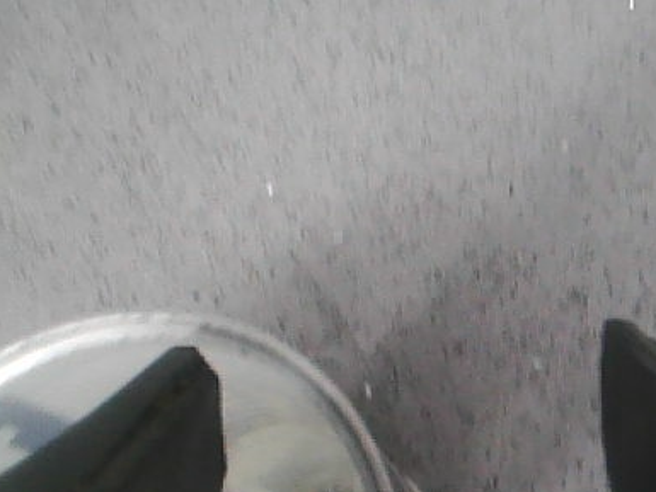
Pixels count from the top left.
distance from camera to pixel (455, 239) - 33.2 centimeters
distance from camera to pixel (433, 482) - 30.6 centimeters
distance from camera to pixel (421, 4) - 36.8 centimeters
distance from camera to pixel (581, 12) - 35.1 centimeters
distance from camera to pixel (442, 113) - 34.9 centimeters
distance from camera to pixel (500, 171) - 33.6 centimeters
